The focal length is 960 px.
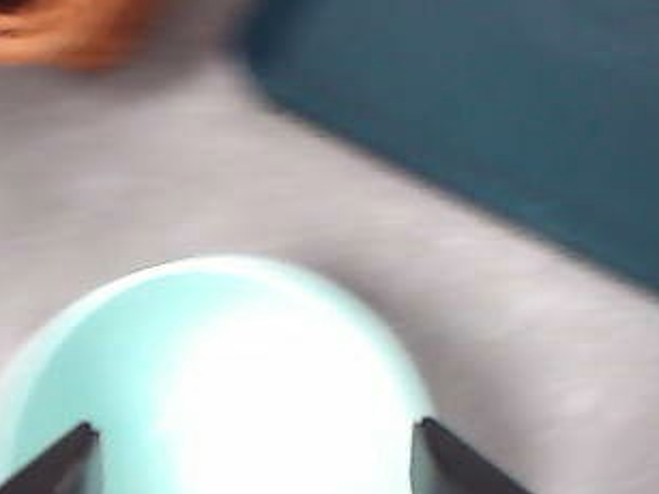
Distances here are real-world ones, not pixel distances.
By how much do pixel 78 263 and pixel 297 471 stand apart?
0.108 metres

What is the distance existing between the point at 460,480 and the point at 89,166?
0.888ft

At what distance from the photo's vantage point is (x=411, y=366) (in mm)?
301

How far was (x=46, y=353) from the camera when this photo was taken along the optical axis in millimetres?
258

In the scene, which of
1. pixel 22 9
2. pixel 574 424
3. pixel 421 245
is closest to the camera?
pixel 574 424

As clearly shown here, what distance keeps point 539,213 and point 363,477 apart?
0.098 m

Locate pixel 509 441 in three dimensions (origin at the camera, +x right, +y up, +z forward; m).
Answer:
(0.052, -0.056, 0.288)

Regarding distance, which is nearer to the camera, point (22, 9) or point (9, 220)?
point (9, 220)

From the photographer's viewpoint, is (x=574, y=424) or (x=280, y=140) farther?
(x=280, y=140)

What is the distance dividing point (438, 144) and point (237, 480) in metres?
0.126

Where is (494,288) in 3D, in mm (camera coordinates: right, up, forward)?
(51, -13, 305)

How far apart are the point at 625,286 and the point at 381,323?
0.073 m

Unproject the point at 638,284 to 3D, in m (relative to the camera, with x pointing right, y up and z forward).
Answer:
(0.091, -0.011, 0.296)

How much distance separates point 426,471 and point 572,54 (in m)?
0.244

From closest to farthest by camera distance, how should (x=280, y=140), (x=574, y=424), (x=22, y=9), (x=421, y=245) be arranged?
(x=574, y=424) < (x=421, y=245) < (x=280, y=140) < (x=22, y=9)

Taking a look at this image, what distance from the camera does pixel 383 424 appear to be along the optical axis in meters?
0.296

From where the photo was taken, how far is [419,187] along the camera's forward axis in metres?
0.323

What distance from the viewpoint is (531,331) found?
0.979ft

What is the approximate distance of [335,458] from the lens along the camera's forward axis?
29.4 cm

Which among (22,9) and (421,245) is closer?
(421,245)

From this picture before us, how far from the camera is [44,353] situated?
0.258 meters

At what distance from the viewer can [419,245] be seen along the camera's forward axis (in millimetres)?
315

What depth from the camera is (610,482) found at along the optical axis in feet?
0.916
